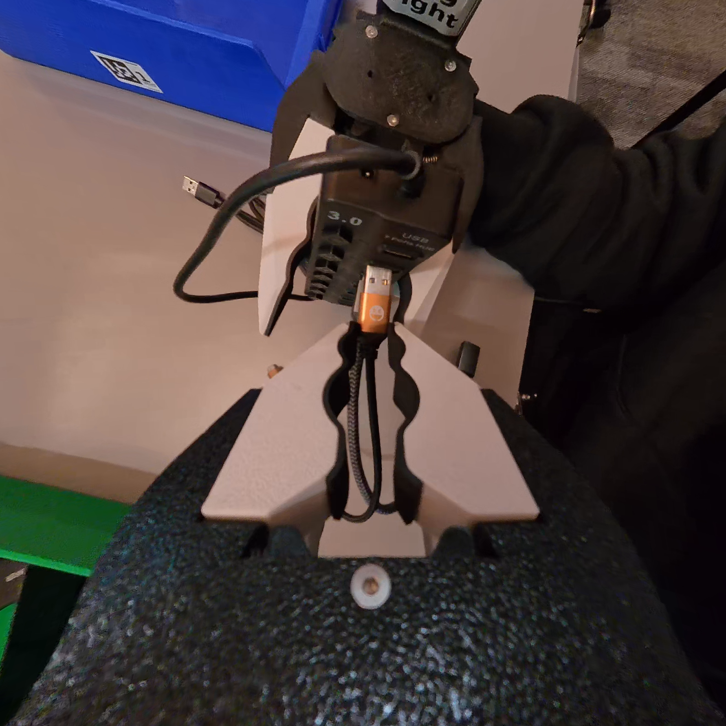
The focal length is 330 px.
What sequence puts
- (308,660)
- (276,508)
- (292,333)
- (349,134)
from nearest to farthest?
(308,660) < (276,508) < (349,134) < (292,333)

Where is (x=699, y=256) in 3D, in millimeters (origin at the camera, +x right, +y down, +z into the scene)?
(255, -80, 238)

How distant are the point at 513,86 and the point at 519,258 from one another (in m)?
0.175

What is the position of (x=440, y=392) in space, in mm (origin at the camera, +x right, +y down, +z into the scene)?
(23, 9, 94)

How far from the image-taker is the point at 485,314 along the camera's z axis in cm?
30.3

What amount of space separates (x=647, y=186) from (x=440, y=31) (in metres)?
0.190

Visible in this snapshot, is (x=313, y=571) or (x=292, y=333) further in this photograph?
(x=292, y=333)

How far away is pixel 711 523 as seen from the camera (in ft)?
0.704

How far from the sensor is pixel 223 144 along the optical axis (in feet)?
1.003

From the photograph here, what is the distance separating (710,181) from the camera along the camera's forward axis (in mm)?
219

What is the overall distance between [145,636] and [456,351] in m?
0.287

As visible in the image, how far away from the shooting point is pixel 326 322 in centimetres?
30.5

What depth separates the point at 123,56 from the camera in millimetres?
254

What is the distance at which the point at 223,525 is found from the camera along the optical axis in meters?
0.064

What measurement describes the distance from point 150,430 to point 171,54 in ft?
0.960

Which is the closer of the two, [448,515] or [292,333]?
[448,515]

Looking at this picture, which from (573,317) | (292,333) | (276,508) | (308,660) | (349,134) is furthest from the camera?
(573,317)

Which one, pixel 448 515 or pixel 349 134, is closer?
pixel 448 515

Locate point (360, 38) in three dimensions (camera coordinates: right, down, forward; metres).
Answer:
(-0.001, -0.151, 0.152)

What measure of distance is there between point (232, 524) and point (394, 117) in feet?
0.579

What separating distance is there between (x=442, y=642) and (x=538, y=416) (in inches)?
14.41

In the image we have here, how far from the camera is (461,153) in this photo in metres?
0.163

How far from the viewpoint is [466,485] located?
2.71 inches
